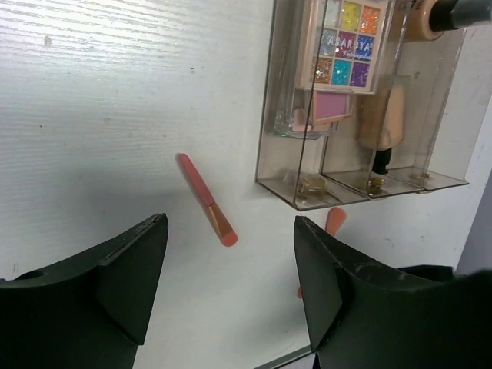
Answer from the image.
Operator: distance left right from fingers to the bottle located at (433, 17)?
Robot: right: 15.7 cm
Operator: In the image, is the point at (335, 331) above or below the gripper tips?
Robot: below
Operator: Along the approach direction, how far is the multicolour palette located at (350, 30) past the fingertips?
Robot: roughly 14.5 cm
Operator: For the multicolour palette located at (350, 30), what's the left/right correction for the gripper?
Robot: right: 8.5 cm
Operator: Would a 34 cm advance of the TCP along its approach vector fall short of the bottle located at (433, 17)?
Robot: nope
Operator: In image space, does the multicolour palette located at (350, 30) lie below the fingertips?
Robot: nope
